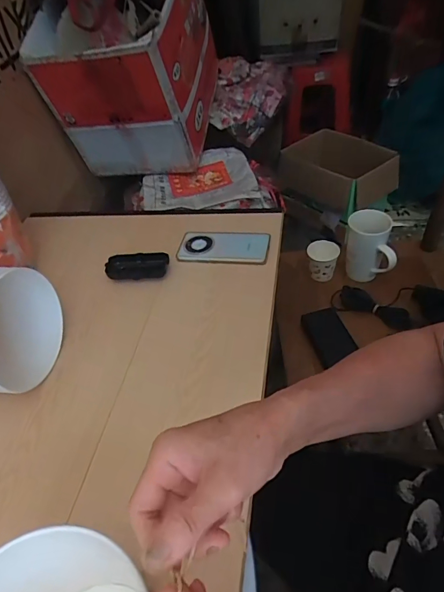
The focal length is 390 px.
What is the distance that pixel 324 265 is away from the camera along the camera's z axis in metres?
0.890

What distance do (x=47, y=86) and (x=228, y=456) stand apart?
111.2 centimetres

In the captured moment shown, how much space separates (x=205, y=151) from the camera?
1306mm

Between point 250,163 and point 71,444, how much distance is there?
100.1cm

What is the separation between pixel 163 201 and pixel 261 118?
1.775 ft

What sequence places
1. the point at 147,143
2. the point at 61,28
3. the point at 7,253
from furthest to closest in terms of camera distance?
the point at 147,143, the point at 61,28, the point at 7,253

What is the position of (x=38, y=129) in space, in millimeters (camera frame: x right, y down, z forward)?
(-491, -446, 1055)

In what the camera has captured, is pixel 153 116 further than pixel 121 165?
No

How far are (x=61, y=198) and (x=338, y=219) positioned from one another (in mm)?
1070

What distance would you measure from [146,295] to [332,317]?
0.405 metres

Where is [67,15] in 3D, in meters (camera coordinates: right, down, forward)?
(-0.361, -0.657, 0.922)

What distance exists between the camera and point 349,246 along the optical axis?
0.846 metres

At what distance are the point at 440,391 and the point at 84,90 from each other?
1057 millimetres

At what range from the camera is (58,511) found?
45.0 centimetres

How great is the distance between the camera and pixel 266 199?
1.207 metres

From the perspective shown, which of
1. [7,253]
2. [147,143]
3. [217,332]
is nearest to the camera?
[217,332]

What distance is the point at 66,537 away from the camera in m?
0.303

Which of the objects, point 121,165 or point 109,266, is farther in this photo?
point 121,165

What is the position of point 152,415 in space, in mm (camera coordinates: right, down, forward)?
(-92, 156, 516)

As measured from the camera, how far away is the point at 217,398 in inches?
20.86

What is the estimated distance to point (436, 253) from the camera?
3.152ft

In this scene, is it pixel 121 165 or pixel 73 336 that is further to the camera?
pixel 121 165

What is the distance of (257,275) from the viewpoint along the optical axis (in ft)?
2.217
